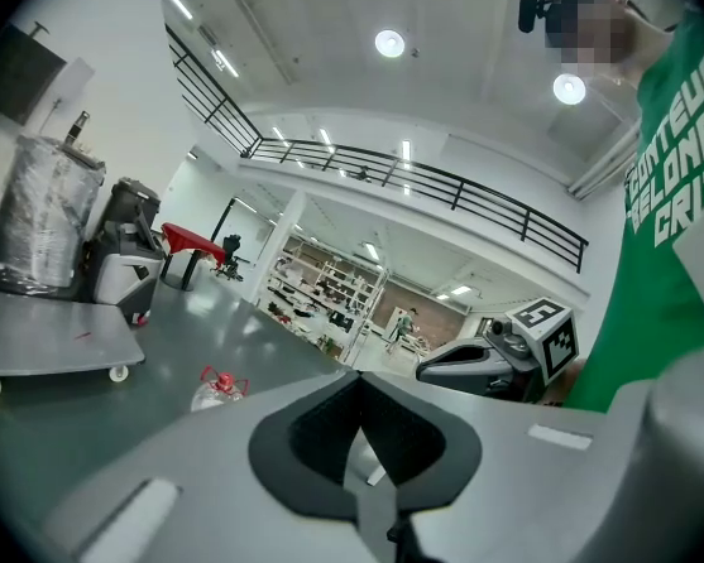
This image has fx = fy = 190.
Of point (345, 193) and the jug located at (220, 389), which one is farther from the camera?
My answer is point (345, 193).
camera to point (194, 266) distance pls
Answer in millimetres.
It's roughly 2325 mm from the lens.
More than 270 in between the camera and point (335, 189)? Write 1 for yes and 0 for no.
0
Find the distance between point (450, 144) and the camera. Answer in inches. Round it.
Close to 124 in.
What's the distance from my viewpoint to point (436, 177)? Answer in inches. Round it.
119 in.
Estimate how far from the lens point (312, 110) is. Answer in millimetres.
4152 mm, roughly.
